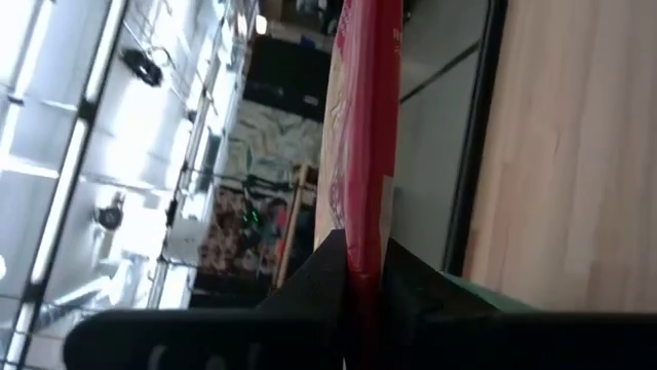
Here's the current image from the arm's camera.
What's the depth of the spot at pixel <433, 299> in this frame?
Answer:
That's 6.2 centimetres.
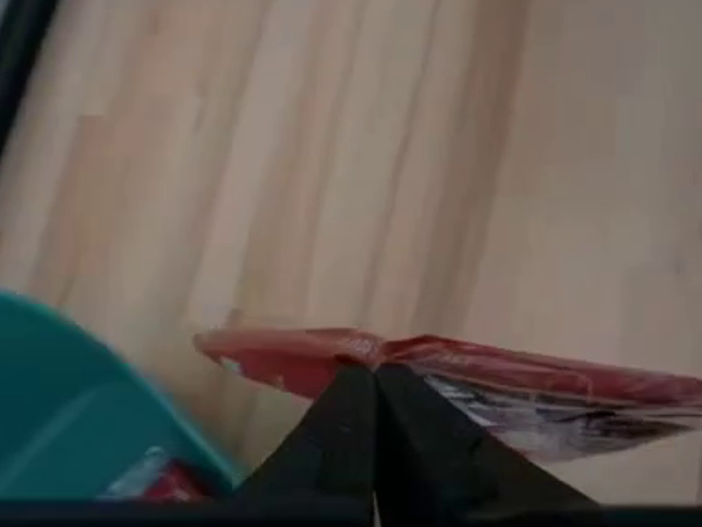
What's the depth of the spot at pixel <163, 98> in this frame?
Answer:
That's 33.6 centimetres.
